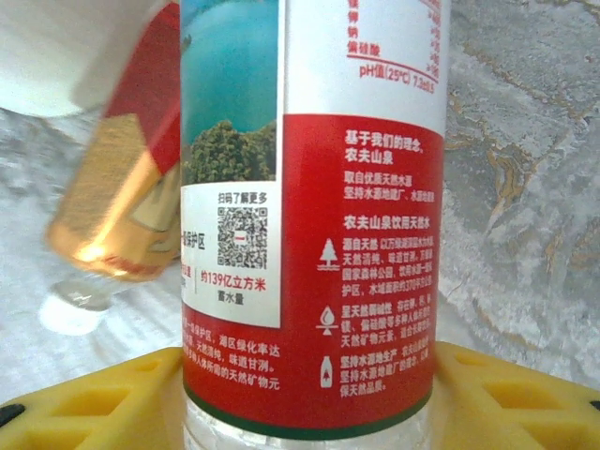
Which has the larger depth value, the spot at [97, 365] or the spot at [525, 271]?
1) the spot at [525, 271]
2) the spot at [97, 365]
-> 2)
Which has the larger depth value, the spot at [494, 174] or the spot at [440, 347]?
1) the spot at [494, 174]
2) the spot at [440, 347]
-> 1)
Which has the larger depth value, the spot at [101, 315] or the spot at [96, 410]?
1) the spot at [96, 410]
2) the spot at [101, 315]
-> 2)
